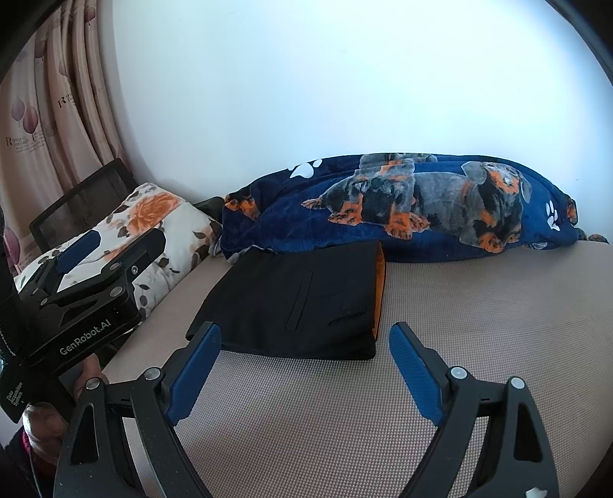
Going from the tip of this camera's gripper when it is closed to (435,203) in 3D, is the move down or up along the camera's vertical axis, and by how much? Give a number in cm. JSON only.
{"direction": "up", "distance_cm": 13.1}

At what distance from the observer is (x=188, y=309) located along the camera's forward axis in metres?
0.436

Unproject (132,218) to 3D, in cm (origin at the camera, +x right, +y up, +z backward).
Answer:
(-50.2, 12.2, -54.4)

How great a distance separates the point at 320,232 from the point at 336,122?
0.828 ft

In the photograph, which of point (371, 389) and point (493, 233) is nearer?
point (371, 389)

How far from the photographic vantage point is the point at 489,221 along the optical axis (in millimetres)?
302

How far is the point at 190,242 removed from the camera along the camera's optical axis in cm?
57.3

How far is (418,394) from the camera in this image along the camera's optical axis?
7.2 centimetres

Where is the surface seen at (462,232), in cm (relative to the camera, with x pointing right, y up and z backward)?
(26.3, 4.7, -32.9)

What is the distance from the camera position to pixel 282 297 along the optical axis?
0.358 metres

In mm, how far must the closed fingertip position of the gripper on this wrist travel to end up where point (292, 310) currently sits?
208

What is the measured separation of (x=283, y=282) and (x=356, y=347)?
0.564 ft

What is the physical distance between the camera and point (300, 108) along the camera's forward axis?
17.66 inches

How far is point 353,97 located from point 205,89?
1.290 feet

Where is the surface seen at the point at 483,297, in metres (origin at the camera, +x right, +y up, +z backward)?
(0.269, -0.055, -0.279)

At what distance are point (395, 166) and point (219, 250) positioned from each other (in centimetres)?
45.8

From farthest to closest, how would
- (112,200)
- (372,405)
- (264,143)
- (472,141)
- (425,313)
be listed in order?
(112,200) > (264,143) > (472,141) > (425,313) > (372,405)

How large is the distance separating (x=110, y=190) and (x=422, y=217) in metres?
0.956

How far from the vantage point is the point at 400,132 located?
16.19 inches

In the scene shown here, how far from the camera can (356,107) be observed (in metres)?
0.411

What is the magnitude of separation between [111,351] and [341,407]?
48.2cm

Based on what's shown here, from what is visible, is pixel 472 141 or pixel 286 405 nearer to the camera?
pixel 286 405

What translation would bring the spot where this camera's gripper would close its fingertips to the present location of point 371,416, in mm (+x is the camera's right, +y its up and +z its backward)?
(70, -128, -74)

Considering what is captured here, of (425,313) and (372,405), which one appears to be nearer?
(372,405)

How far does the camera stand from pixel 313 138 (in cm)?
48.5

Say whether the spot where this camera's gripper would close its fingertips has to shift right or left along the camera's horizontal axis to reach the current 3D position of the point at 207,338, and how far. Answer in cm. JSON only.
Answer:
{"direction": "left", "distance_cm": 4.4}

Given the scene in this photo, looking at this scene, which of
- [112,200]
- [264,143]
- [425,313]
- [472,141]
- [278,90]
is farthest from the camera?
[112,200]
